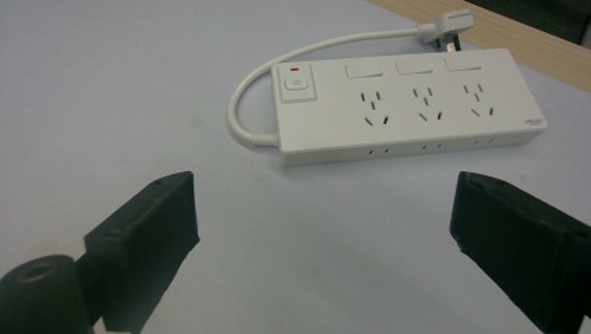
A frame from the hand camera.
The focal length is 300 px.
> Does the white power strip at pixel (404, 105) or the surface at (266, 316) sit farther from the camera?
The white power strip at pixel (404, 105) is deeper.
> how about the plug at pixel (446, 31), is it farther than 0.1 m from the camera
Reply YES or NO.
YES
